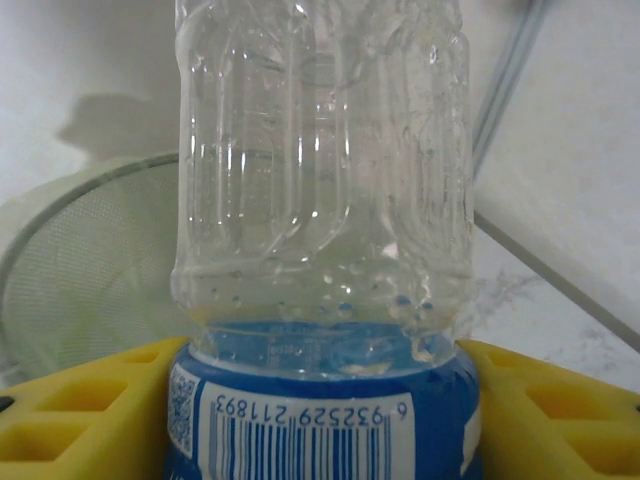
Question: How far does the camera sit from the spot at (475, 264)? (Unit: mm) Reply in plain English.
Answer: From the lens, the spot at (475, 264) is about 704 millimeters away.

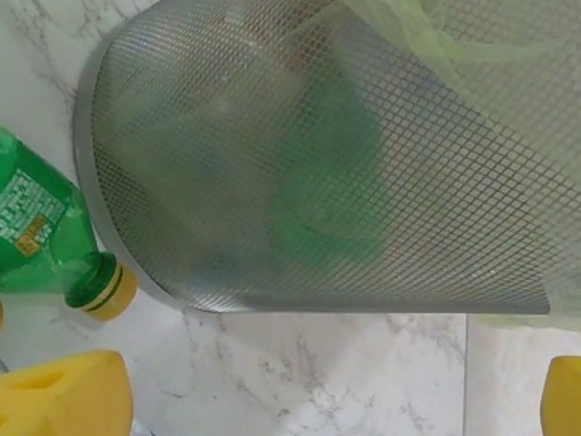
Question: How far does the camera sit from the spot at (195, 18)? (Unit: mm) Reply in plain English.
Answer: From the lens, the spot at (195, 18) is about 301 millimeters away.

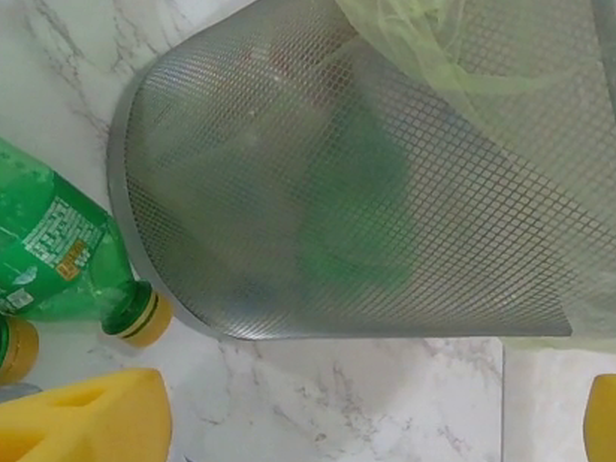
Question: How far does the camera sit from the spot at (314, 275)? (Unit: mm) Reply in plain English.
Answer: From the lens, the spot at (314, 275) is about 288 millimeters away.

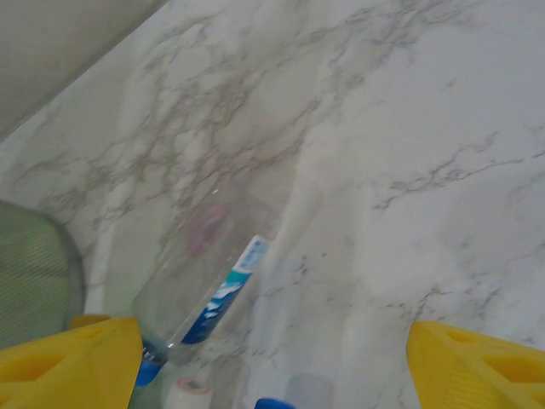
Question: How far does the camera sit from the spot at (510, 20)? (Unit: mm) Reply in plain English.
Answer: From the lens, the spot at (510, 20) is about 248 millimeters away.

